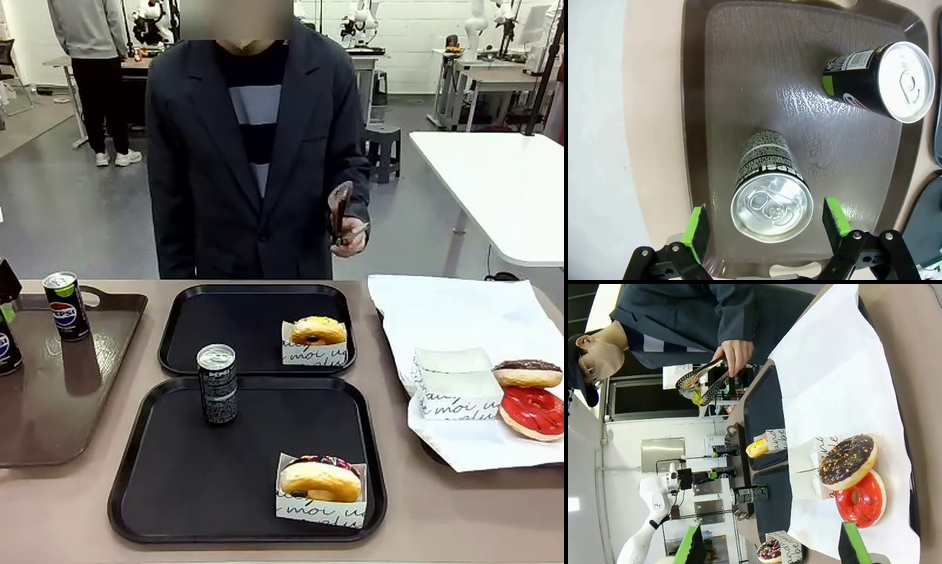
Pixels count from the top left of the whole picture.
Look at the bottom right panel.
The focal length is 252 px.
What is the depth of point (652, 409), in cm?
395.7
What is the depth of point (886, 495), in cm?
31.8
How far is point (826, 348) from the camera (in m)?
0.406
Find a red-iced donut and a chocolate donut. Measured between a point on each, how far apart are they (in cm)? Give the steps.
Red-iced donut: pixel (861, 498), depth ≈ 32.6 cm
Chocolate donut: pixel (847, 457), depth ≈ 32.1 cm
Difference in the image plane ≈ 6.1 cm
Depth difference = 32.6 - 32.1 = 0.5 cm
Total distance = √(difference in the image plane² + depth difference²) = √(6.1² + 0.5²) = 6.1 cm
